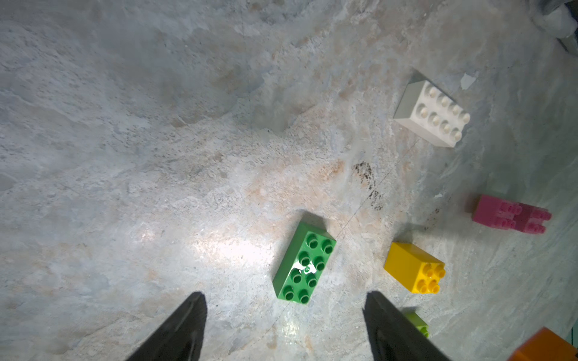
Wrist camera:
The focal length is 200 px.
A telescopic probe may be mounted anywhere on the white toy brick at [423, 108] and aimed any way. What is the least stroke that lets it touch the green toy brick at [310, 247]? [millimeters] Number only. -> 113
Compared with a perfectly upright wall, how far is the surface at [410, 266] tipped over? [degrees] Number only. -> 0
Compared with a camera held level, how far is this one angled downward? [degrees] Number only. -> 69
